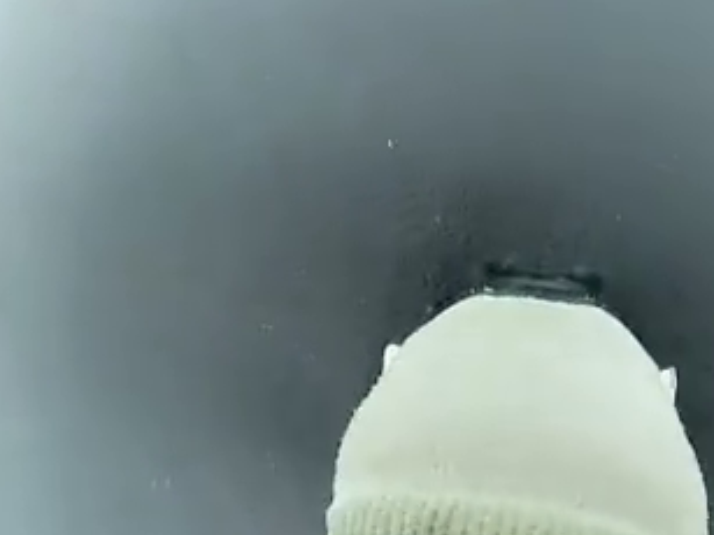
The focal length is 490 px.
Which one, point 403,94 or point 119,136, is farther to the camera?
point 119,136

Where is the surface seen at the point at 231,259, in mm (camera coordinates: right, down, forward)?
(-49, -4, 187)

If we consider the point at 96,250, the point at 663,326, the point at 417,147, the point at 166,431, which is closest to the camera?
the point at 663,326

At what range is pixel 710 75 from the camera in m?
0.138

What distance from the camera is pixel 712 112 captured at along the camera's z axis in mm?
137

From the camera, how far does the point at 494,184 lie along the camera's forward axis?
15.8 centimetres

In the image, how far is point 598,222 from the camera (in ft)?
0.478

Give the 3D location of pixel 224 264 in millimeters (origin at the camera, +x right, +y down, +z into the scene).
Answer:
(-52, -3, 188)

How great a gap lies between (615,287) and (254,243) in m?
0.129

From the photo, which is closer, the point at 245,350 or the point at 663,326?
the point at 663,326

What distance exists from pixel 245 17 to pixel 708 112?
0.197 m

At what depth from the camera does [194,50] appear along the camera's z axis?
213 mm

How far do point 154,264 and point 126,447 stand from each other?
0.082m

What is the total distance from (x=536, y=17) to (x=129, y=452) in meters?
0.246

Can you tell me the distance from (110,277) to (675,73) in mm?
248

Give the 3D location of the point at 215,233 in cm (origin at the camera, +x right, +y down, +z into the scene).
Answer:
(-5.7, -1.4, 19.2)

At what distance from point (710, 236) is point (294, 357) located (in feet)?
0.494

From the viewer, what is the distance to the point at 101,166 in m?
0.223

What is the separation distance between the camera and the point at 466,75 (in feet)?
0.548

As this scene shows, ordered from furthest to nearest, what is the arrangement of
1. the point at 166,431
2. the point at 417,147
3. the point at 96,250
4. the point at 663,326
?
the point at 96,250
the point at 166,431
the point at 417,147
the point at 663,326

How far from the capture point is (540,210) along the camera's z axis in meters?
0.152

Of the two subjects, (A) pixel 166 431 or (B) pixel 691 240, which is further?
(A) pixel 166 431

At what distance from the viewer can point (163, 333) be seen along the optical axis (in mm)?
195
